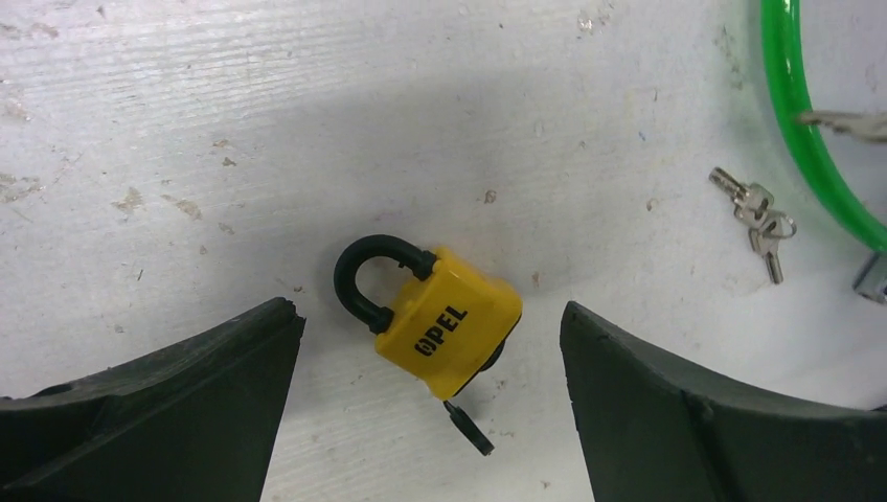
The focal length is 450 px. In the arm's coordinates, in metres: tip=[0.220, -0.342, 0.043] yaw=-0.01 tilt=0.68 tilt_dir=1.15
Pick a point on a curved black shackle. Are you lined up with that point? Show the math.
Curved black shackle: at (373, 246)
Going straight down, the gripper lands at: (416, 295)
Error right in the picture: about -0.012 m
Error up in the picture: about 0.016 m
Picture right, in the arm's axes = (cos(yaw), sin(yaw)) = (cos(-0.01), sin(-0.01)) = (1.000, -0.010)
Picture up, in the arm's axes = (-sin(yaw), cos(yaw)) = (0.010, 1.000)
Move = error right * picture right + error up * picture up = -0.012 * (1.000, -0.010) + 0.016 * (0.010, 1.000) = (-0.012, 0.016) m
New position = tip + move = (0.220, -0.342) + (-0.012, 0.016) = (0.208, -0.326) m
Length of the move = sqrt((-0.012)^2 + 0.016^2) = 0.02000 m
Lined up (within 0.02 m)? 0.02000 >= 0.02, so no
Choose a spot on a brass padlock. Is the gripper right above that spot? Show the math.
Brass padlock: at (448, 324)
Going straight down, the gripper lands at: (416, 295)
Error right in the picture: about 0.011 m
Error up in the picture: about -0.011 m
Picture right, in the arm's axes = (cos(yaw), sin(yaw)) = (cos(-0.01), sin(-0.01)) = (1.000, -0.010)
Picture up, in the arm's axes = (-sin(yaw), cos(yaw)) = (0.010, 1.000)
Move = error right * picture right + error up * picture up = 0.011 * (1.000, -0.010) + (-0.011) * (0.010, 1.000) = (0.011, -0.011) m
New position = tip + move = (0.220, -0.342) + (0.011, -0.011) = (0.231, -0.353) m
Length of the move = sqrt(0.011^2 + (-0.011)^2) = 0.016 m
Lined up (within 0.02 m)? 0.016 < 0.02, so yes
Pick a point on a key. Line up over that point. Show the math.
Key: at (752, 199)
Going straight down, the gripper lands at: (416, 295)
Error right in the picture: about 0.169 m
Error up in the picture: about 0.026 m
Picture right, in the arm's axes = (cos(yaw), sin(yaw)) = (cos(-0.01), sin(-0.01)) = (1.000, -0.010)
Picture up, in the arm's axes = (-sin(yaw), cos(yaw)) = (0.010, 1.000)
Move = error right * picture right + error up * picture up = 0.169 * (1.000, -0.010) + 0.026 * (0.010, 1.000) = (0.169, 0.024) m
New position = tip + move = (0.220, -0.342) + (0.169, 0.024) = (0.389, -0.318) m
Length of the move = sqrt(0.169^2 + 0.024^2) = 0.171 m
Lined up to begin with (within 0.02 m)? 0.171 >= 0.02, so no
